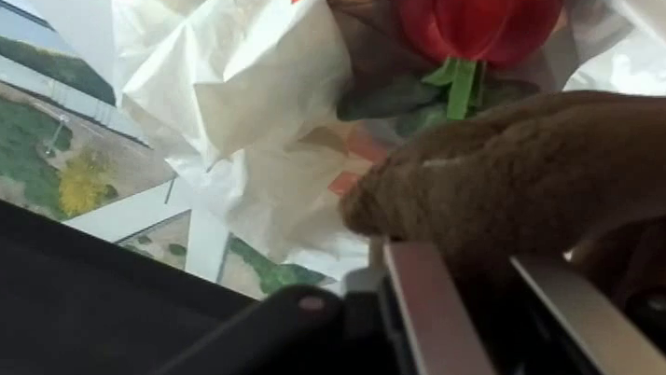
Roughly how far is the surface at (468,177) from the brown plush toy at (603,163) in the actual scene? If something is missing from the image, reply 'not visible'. Around 2.6 cm.
